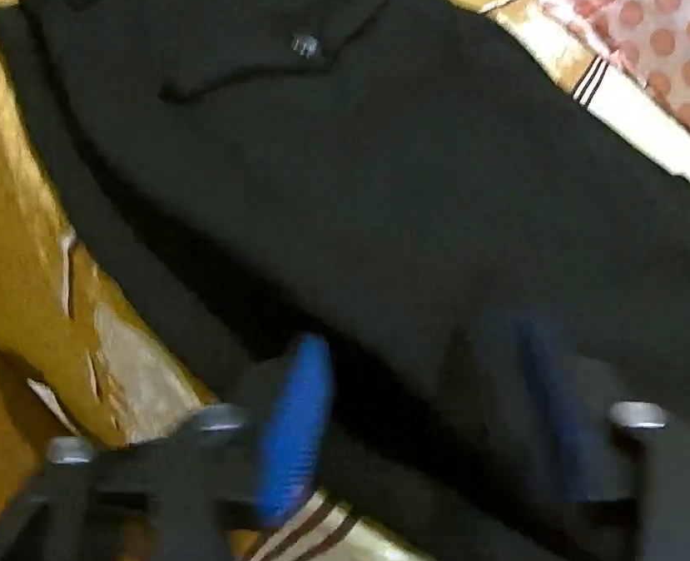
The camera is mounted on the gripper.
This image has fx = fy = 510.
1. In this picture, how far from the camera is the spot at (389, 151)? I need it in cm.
Approximately 17 centimetres.
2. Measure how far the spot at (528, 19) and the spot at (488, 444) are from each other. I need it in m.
That's roughly 0.39 metres.
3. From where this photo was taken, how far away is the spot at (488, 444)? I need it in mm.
It's roughly 118 millimetres from the lens.
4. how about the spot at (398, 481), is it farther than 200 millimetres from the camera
no
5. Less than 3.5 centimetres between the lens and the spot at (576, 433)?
no
